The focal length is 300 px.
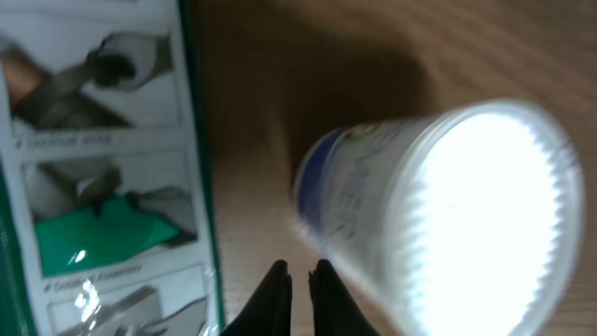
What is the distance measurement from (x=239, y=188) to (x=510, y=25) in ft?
0.683

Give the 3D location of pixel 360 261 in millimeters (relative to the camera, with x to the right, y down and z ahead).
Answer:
(19, 30, 99)

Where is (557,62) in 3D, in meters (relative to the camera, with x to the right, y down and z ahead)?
(0.190, -0.079, 0.222)

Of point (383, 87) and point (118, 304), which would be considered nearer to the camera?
point (118, 304)

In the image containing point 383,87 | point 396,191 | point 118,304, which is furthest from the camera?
point 383,87

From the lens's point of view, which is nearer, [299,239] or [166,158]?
[166,158]

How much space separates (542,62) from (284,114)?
20.1cm

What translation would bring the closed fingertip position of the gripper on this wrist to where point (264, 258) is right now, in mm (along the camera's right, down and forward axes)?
(-17, 11, 54)

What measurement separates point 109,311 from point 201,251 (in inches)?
1.44

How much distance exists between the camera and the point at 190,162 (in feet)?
0.404

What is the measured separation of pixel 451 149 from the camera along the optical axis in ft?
0.292

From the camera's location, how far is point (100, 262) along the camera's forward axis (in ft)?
0.348

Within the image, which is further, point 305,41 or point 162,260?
point 305,41

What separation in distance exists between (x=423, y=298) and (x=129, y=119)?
116mm

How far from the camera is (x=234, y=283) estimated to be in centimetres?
14.5

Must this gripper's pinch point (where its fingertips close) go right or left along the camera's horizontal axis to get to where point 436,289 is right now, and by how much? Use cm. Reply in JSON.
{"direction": "right", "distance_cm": 4.1}

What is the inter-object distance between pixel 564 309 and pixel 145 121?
13.30 inches

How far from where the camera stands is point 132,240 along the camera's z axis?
0.363 ft

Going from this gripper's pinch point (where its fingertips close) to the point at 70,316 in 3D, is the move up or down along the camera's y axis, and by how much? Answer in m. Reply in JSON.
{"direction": "down", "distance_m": 0.018}

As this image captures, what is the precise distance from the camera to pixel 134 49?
0.110m

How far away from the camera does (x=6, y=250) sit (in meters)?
0.097

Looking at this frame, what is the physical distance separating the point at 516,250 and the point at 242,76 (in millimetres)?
128

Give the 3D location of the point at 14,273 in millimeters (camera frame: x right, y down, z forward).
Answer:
(-94, 34, 98)

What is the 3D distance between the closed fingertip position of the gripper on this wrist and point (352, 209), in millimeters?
28

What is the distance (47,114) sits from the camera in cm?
9.8

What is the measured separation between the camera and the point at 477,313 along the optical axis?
0.096 metres

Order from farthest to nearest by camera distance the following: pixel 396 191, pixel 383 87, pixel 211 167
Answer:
pixel 383 87, pixel 211 167, pixel 396 191
